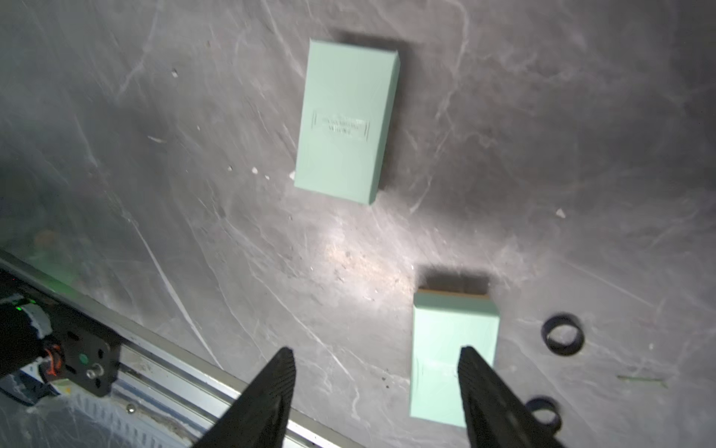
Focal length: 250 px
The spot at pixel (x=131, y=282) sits 241 millimetres from the camera.
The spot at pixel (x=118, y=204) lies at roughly 227 millimetres from the camera.
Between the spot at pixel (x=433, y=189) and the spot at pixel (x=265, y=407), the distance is 140 millimetres.
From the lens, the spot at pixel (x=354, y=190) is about 151 millimetres away.
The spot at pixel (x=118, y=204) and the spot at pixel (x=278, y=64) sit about 193 millimetres from each other.
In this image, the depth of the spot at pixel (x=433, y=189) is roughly 169 millimetres.
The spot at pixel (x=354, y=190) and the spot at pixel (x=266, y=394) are 103 millimetres apart.
